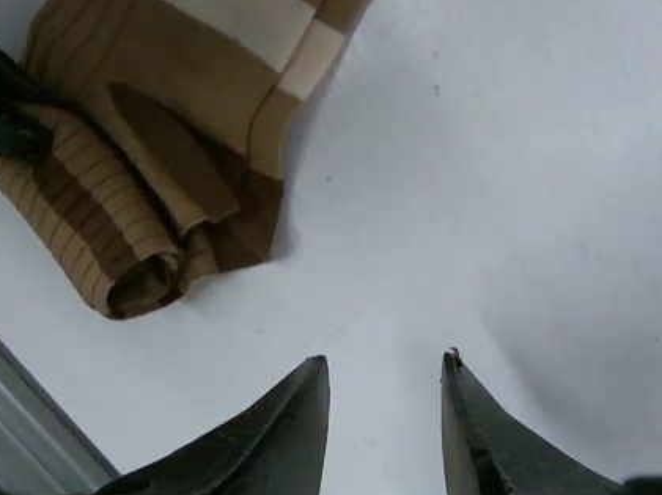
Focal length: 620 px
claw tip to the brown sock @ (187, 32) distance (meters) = 0.130
